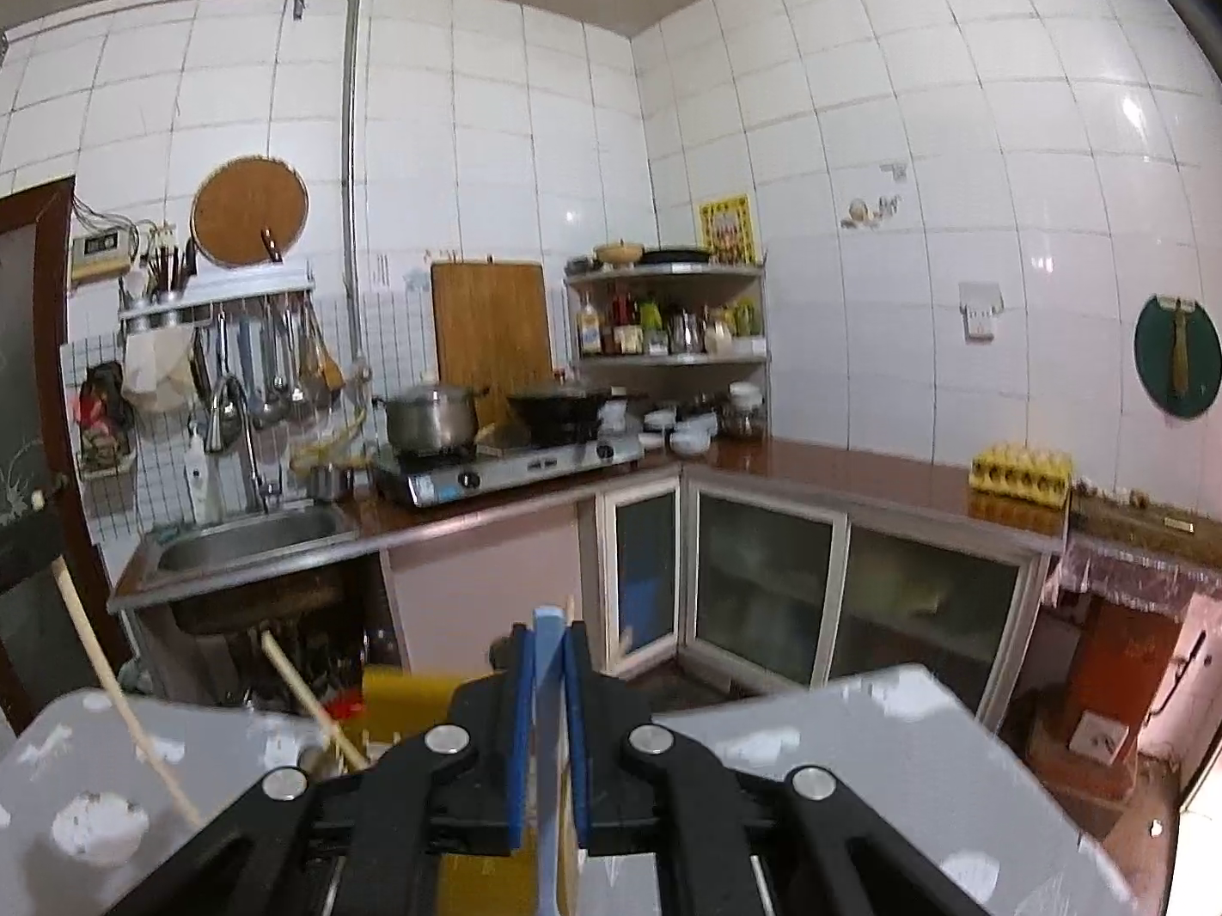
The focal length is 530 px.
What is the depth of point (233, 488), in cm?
137.0
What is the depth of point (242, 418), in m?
1.260
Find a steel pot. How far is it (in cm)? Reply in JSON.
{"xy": [430, 417], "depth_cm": 129.9}
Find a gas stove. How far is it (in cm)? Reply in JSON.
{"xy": [421, 483], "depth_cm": 119.2}
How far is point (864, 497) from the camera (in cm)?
107.5
